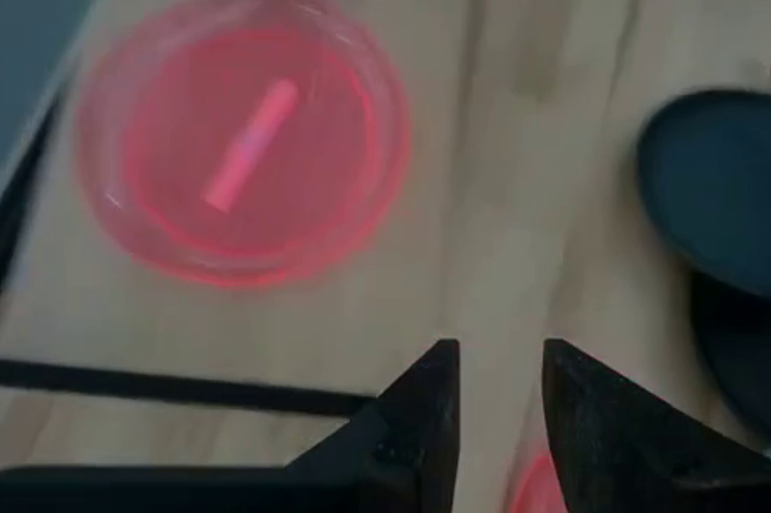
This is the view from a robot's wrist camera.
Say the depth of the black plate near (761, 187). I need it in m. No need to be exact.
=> 0.43 meters
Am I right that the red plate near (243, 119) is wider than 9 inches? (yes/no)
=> no
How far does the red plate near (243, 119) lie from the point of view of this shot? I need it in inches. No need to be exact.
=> 10 inches
